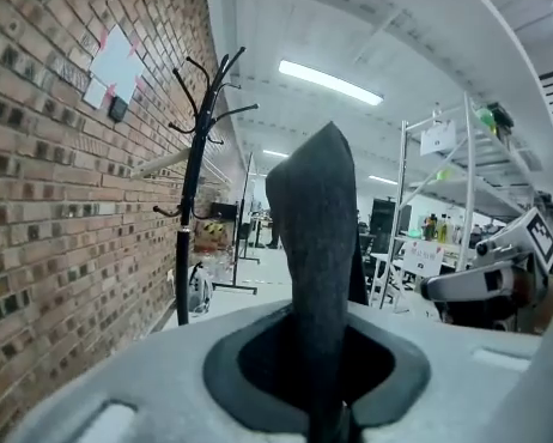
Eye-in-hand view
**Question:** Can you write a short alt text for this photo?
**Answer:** A wide-angle view of a bright workshop with a brick wall on the left, metal shelving on the right and a dark grey upright object in the middle.

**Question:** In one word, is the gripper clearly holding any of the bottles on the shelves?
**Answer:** No

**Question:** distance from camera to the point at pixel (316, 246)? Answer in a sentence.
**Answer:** The camera is separated from the point at pixel (316, 246) by 0.08 m.

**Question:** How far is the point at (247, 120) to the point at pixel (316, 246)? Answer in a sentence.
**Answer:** The 3D distance between the point at (247, 120) and the point at pixel (316, 246) comes to 4.13 m.

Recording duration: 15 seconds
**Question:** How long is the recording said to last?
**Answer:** 15 seconds

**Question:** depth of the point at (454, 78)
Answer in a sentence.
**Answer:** The point at (454, 78) has a depth from the camera of 0.95 m.

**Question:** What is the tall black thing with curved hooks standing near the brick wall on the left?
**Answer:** It is a black coat rack.

